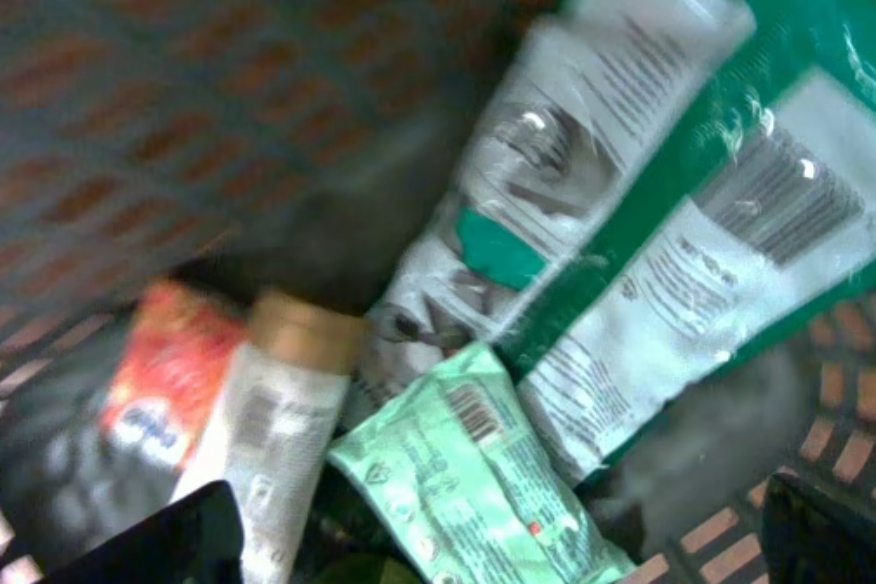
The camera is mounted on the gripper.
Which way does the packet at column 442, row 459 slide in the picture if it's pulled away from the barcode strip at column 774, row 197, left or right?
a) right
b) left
b) left
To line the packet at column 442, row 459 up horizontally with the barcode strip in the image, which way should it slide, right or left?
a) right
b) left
a) right
